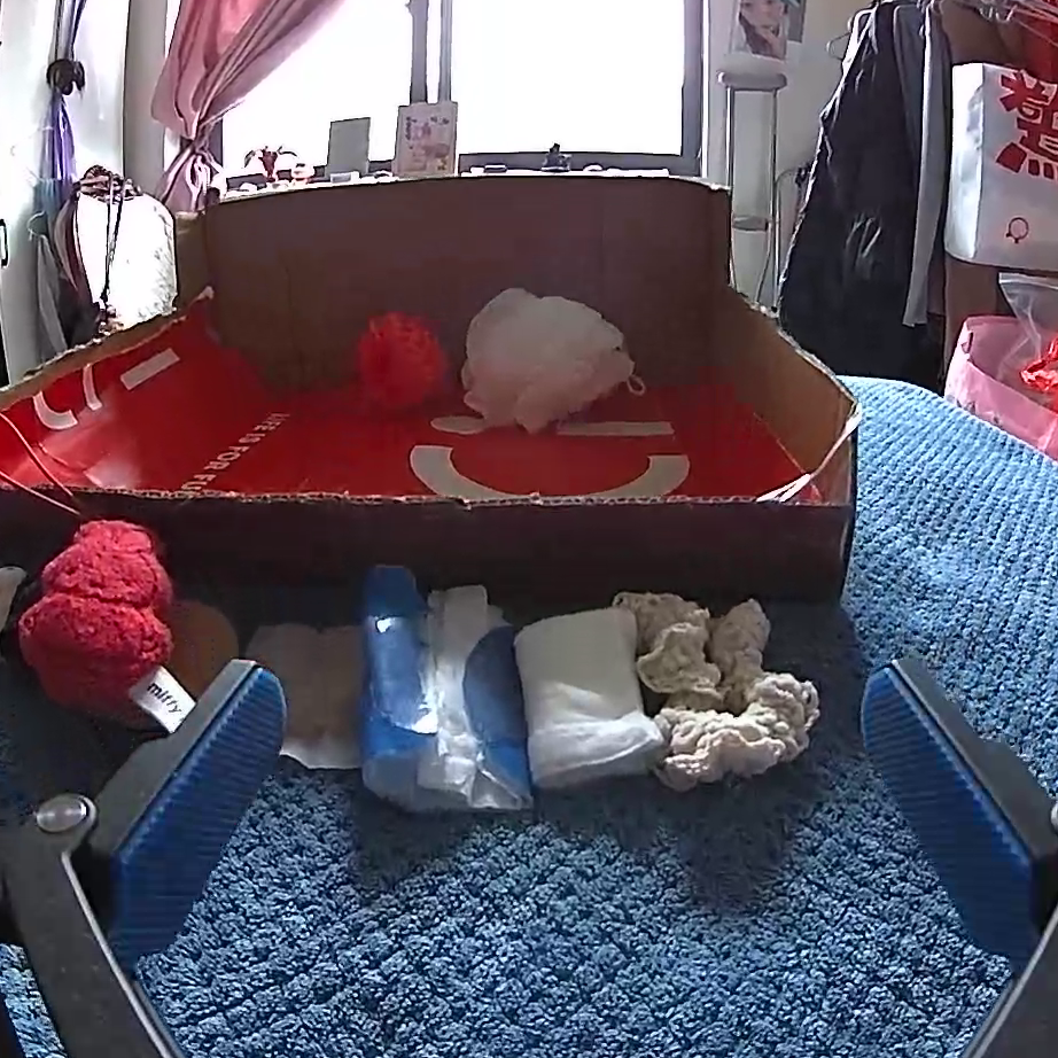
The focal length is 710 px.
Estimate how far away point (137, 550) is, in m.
0.18
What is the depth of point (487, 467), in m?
0.33
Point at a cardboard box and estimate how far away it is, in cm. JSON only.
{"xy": [297, 271], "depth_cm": 43.0}
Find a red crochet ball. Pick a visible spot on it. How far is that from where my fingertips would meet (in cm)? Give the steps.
Where the fingertips would meet: pixel (577, 658), depth ≈ 12.9 cm
Red crochet ball: pixel (399, 355), depth ≈ 36.9 cm
Forward = object depth - fingertip depth = 36.9 - 12.9 = 24.0 cm
Right of the fingertips ≈ -9.4 cm
Down from the fingertips ≈ -9.6 cm
Straight-line distance = √(forward² + right² + down²) = √(24.0² + (-9.4)² + (-9.6)²) = 27.5 cm
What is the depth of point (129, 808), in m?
0.07
